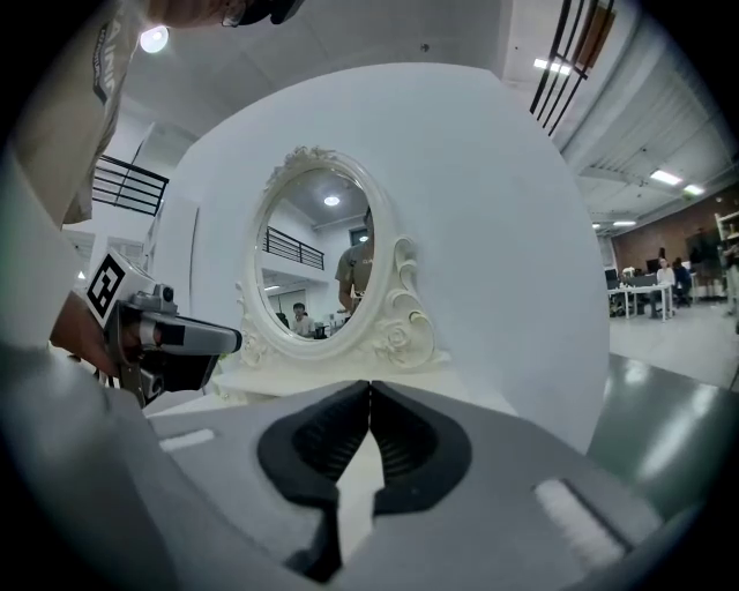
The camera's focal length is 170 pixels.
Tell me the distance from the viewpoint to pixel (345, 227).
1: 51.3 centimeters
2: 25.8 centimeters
1
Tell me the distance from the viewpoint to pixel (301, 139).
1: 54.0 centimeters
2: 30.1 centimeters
1
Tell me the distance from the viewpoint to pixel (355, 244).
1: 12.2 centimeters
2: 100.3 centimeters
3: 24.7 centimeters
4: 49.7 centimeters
4
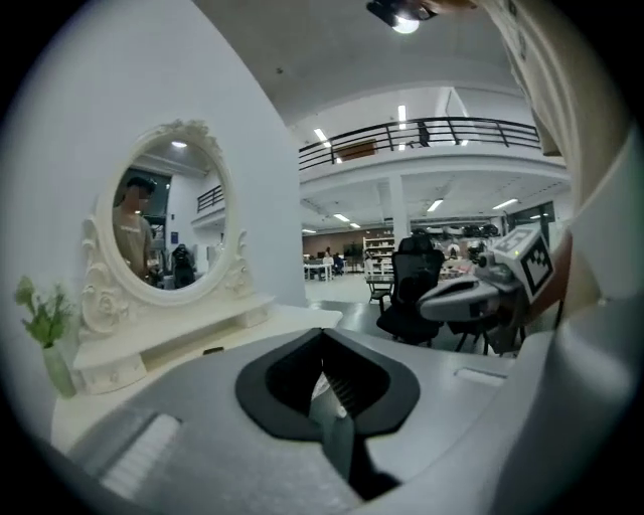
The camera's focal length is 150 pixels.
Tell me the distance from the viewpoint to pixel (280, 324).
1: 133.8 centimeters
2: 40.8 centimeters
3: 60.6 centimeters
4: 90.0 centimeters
3
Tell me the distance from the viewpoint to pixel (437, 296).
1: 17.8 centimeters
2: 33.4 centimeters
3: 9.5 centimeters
1
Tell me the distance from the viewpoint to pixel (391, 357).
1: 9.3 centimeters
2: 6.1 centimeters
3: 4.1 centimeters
2
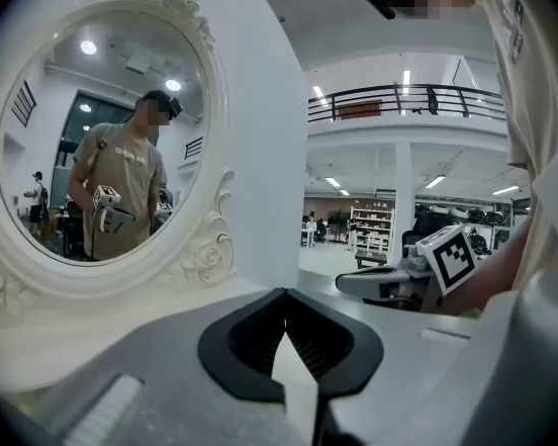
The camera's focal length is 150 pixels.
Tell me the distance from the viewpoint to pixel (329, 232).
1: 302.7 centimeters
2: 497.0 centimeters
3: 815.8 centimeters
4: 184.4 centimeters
2
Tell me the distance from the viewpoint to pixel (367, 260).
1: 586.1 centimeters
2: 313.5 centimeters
2
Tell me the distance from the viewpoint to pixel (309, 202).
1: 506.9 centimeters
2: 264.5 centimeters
1
